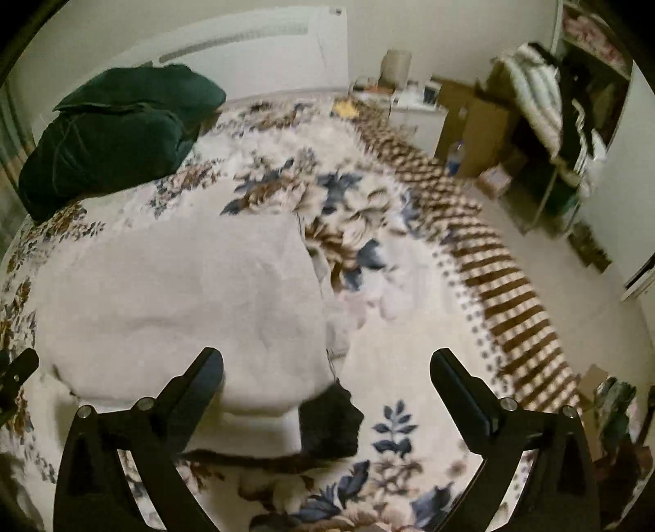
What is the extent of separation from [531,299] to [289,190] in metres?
0.564

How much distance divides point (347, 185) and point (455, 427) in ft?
1.676

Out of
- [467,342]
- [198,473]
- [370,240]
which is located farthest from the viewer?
[370,240]

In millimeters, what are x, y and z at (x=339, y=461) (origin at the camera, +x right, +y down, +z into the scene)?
(20, 222, 243)

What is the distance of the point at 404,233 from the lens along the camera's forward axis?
0.446m

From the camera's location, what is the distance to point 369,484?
22.2 centimetres

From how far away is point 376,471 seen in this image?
23.2 centimetres

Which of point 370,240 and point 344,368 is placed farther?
point 370,240

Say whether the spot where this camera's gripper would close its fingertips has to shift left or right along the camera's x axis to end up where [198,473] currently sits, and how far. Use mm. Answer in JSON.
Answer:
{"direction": "left", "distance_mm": 165}

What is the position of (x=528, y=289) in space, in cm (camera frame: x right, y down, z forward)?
(40.7, 2.2, 36.9)

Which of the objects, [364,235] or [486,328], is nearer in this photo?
[486,328]

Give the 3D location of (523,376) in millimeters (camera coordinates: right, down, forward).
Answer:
(319, 156, 278)

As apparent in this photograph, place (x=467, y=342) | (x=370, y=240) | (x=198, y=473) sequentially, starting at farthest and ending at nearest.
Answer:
(x=370, y=240), (x=467, y=342), (x=198, y=473)

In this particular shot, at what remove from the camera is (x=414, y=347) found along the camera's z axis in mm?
323

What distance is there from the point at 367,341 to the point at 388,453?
157 mm

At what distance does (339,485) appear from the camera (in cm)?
22.3

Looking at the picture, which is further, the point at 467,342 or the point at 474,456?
the point at 467,342

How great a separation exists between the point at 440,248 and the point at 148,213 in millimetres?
711

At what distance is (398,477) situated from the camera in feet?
0.738

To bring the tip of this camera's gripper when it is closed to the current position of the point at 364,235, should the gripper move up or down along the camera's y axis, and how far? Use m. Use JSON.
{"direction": "up", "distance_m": 0.112}

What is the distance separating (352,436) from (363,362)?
102 millimetres

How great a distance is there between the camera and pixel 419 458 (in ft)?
0.777

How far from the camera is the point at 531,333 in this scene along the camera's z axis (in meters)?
0.317

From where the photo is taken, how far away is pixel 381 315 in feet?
1.157

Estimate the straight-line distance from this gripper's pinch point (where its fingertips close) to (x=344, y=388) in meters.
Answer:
0.191

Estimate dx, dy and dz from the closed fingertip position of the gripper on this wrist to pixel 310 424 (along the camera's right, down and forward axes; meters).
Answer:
(-0.013, 0.118, 0.101)

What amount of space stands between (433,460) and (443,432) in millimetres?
40
